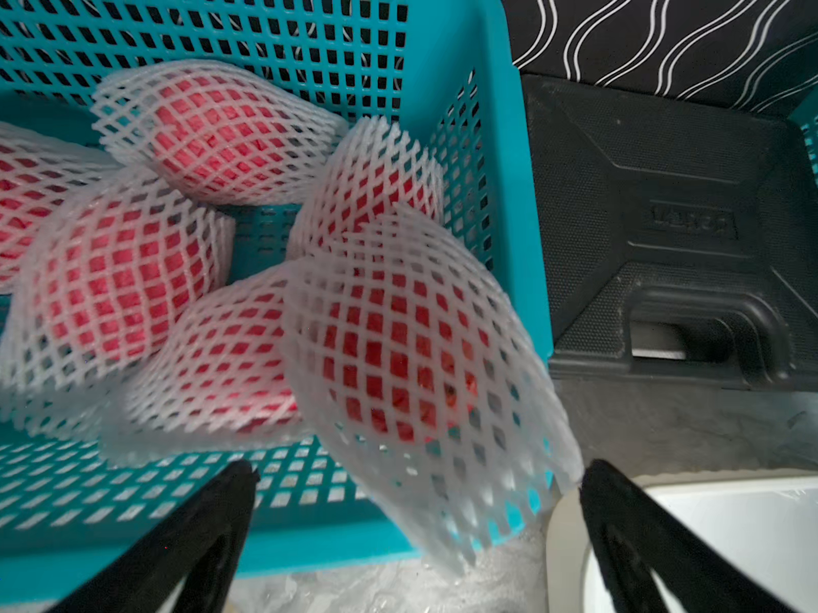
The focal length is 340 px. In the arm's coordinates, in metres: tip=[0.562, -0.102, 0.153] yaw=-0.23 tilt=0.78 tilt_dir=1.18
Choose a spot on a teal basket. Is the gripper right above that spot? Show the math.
Teal basket: pixel (42, 514)
Where the gripper would land: (398, 449)
Error right in the picture ≈ -0.131 m
Error up in the picture ≈ -0.015 m
Picture right, in the arm's axes = (cos(yaw), sin(yaw)) = (cos(-0.23), sin(-0.23)) = (0.974, -0.228)
Picture up, in the arm's axes = (-sin(yaw), cos(yaw)) = (0.228, 0.974)
Move = error right * picture right + error up * picture up = -0.131 * (0.974, -0.228) + (-0.015) * (0.228, 0.974) = (-0.131, 0.015) m
Goal = tip + move = (0.562, -0.102) + (-0.131, 0.015) = (0.431, -0.087) m
Length of the move = sqrt((-0.131)^2 + 0.015^2) = 0.132 m
Lined up (within 0.02 m)? 0.132 >= 0.02, so no
